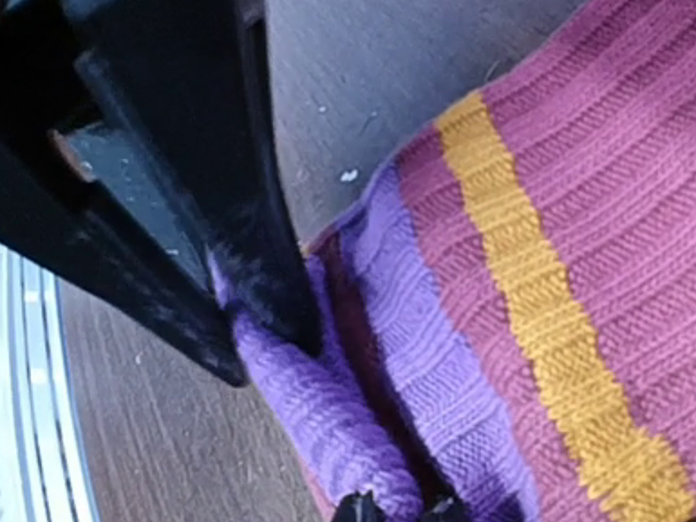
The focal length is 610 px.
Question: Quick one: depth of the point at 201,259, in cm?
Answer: About 11.7 centimeters.

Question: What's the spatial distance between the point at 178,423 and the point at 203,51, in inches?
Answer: 4.9 inches

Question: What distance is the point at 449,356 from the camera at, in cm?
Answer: Estimated at 9.3 centimeters.

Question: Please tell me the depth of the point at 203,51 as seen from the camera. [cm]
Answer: 6.9 centimeters.

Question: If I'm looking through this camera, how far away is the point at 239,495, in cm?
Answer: Maybe 14.1 centimeters.

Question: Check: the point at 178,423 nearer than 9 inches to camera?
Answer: Yes

